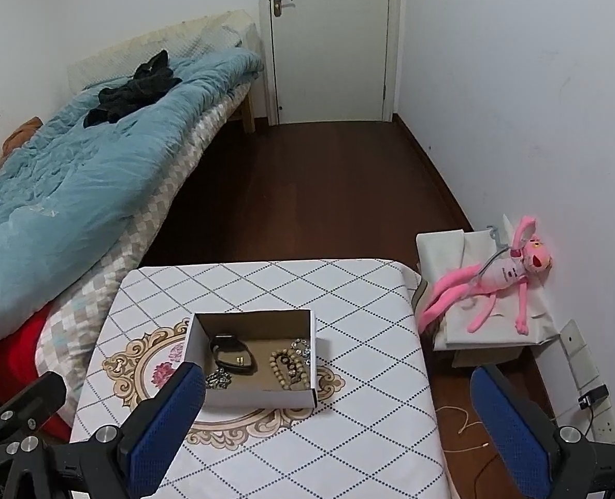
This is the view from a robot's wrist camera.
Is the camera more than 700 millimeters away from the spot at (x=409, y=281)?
Nope.
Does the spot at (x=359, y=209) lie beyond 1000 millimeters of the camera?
Yep.
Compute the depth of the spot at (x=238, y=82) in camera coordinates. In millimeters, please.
Around 1565 millimeters.
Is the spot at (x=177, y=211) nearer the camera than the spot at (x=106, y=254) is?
Nope.
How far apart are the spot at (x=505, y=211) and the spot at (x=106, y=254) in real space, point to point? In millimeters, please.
Around 1158 millimeters.
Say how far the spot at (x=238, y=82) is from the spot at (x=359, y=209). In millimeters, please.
Around 979 millimeters.
